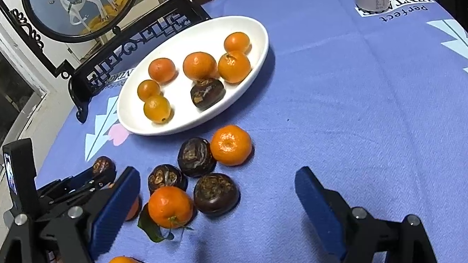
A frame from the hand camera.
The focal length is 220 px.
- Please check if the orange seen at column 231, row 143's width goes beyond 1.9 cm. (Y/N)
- Y.
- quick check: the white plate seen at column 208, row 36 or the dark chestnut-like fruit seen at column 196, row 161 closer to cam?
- The dark chestnut-like fruit.
